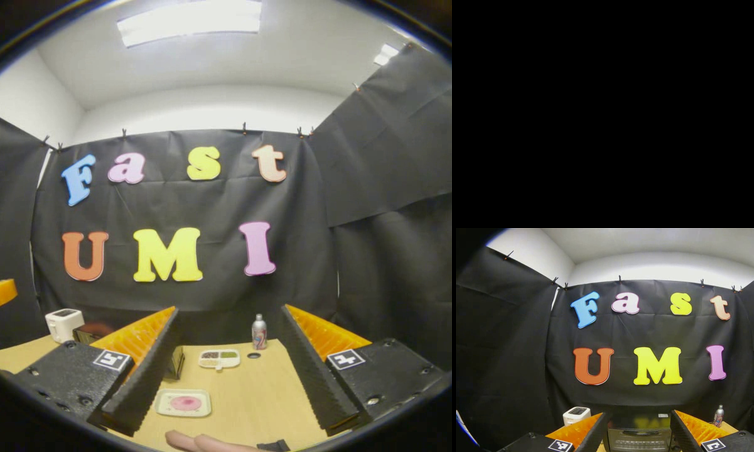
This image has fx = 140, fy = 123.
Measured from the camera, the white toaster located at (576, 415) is 24 inches away.
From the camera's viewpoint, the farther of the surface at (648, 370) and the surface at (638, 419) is the surface at (648, 370).
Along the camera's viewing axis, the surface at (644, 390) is 30 inches out.
